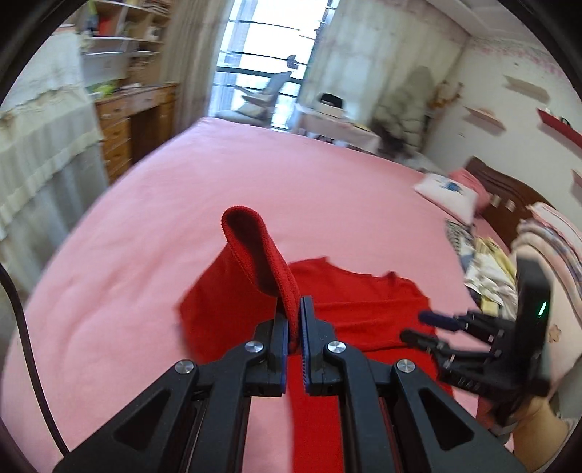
Measure how far the spot at column 309, row 199 and the spot at column 443, row 251 are from each other.
(1) 0.82 m
(2) 0.56 m
Answer: 2
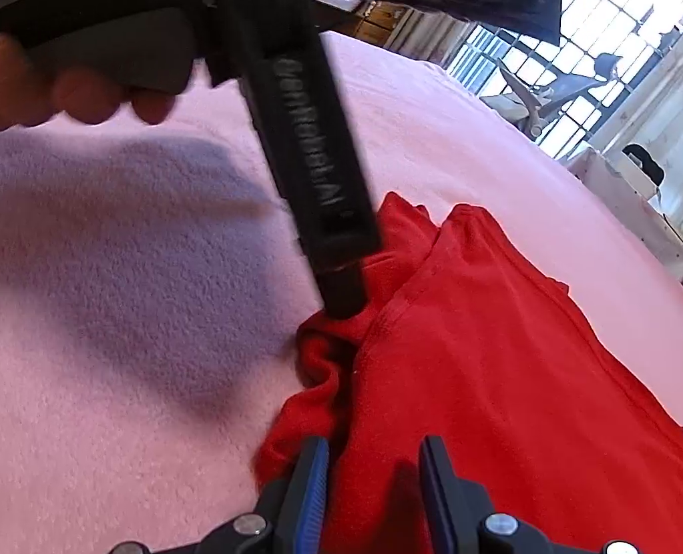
Measure how far the spot at column 682, row 261 and the spot at column 633, row 163 are from each other.
(1) 0.23 m
(2) 1.10 m
(3) 2.40 m
(4) 0.50 m
Answer: 4
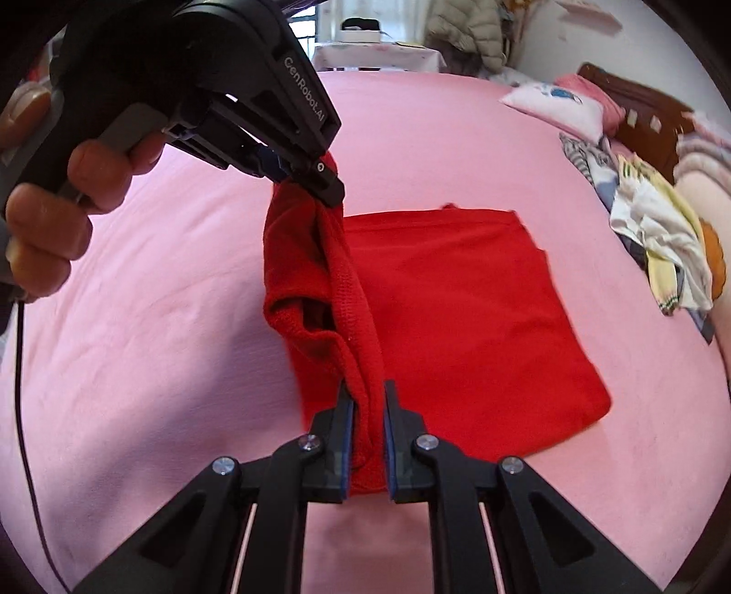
Measure how far the spot at column 259, row 262 and the spot at column 575, row 463 are from each other.
(1) 0.78 m
(2) 1.61 m
(3) 0.38 m
(4) 3.35 m
Answer: 3
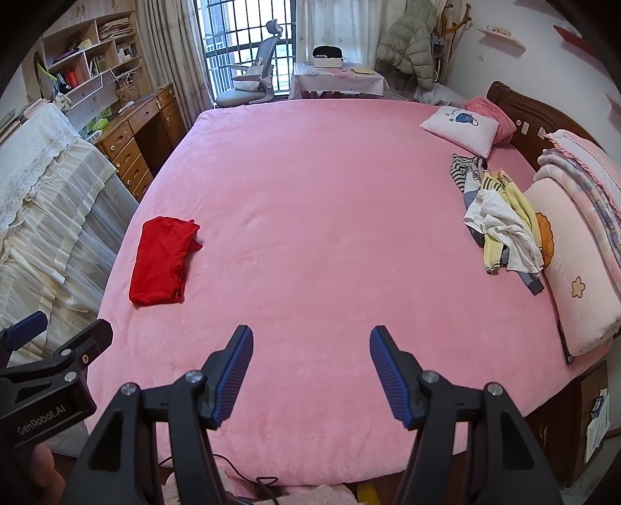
Measure how far the spot at column 269, row 276 and the spot at column 317, row 179 are from each other.
(1) 0.59 m
(2) 0.39 m
Answer: 2
